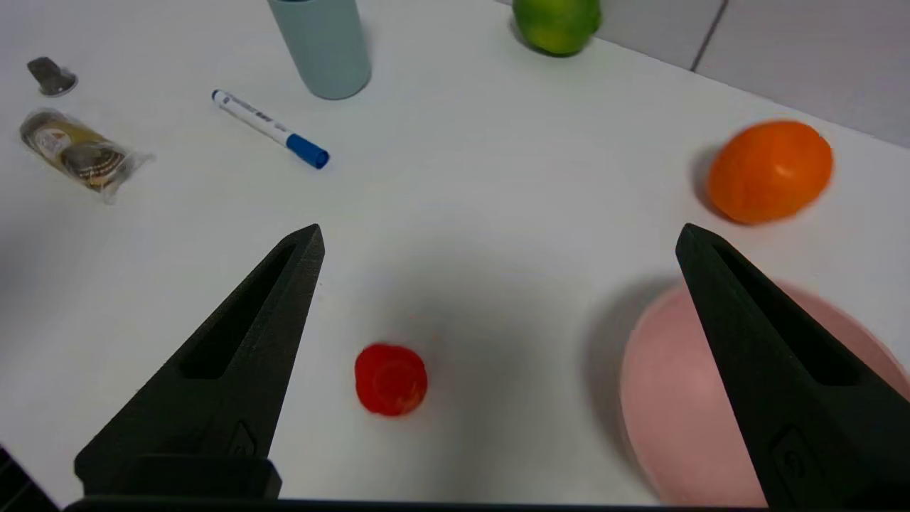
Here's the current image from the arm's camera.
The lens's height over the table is 318 mm.
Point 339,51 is 54 mm above the table.
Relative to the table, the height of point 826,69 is 44 mm.
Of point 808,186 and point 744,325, point 808,186 is lower.
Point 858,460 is 250 mm above the table.
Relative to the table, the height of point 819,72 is 39 mm.
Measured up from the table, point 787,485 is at 234 mm.
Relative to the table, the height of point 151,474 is 256 mm.
